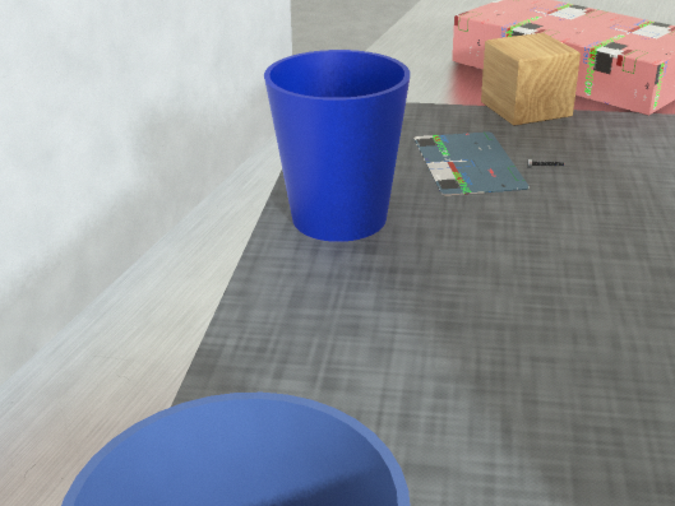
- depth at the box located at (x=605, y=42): 25.7 in
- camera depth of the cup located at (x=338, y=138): 17.6 in
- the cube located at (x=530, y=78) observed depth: 23.8 in
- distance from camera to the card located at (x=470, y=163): 22.4 in
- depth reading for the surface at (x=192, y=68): 41.2 in
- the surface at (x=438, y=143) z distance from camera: 23.4 in
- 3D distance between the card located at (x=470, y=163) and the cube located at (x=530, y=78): 3.3 in
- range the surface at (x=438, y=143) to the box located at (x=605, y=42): 6.4 in
